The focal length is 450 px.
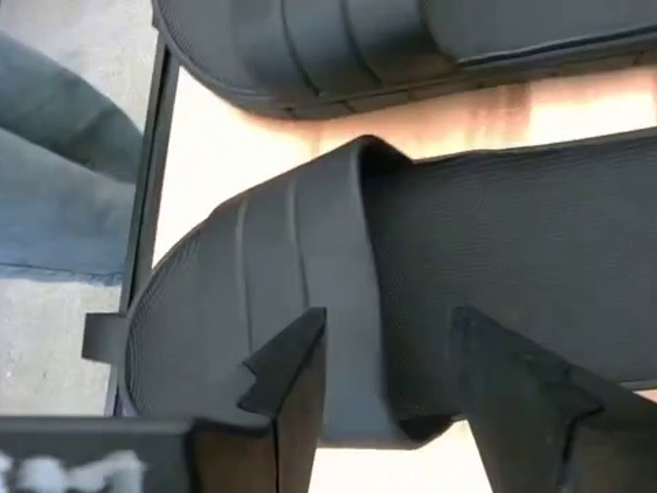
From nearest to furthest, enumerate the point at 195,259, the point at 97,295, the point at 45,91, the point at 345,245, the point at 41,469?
the point at 41,469 → the point at 345,245 → the point at 195,259 → the point at 45,91 → the point at 97,295

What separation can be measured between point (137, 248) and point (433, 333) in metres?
0.171

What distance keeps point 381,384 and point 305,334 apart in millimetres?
54

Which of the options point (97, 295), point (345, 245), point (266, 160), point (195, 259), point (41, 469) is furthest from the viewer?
point (97, 295)

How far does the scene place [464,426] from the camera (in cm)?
17.5

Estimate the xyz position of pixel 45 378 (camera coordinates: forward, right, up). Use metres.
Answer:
(1.357, -0.850, -0.398)

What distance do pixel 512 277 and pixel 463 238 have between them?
21 mm

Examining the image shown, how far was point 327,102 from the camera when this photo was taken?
7.70 inches

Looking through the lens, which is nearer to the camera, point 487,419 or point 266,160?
point 487,419

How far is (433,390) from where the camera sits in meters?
0.156

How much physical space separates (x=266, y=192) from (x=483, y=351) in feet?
0.335

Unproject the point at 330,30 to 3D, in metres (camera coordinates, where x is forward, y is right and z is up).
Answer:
(0.165, 0.001, 0.080)

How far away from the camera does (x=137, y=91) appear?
1305 mm

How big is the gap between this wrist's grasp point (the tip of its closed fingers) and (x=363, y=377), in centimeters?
3.1

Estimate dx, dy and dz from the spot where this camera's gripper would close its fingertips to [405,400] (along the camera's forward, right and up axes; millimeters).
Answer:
(47, 13, -36)

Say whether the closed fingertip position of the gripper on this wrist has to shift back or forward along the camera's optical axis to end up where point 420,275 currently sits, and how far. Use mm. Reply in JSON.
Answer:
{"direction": "forward", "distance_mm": 51}

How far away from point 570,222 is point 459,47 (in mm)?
78

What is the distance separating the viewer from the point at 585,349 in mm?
142

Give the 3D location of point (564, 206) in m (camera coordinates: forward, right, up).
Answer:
(0.148, 0.081, 0.014)

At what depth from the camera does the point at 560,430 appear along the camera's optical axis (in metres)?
0.059

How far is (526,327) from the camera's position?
14.9 cm

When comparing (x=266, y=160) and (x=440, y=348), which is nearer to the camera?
(x=440, y=348)

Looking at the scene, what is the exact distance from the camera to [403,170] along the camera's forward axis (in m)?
0.165

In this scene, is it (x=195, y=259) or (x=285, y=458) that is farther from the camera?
(x=195, y=259)

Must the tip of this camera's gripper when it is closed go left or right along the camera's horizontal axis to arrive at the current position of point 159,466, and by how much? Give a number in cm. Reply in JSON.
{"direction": "left", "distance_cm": 2.9}

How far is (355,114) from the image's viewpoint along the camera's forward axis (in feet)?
0.674

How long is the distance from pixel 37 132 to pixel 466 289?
71.2cm
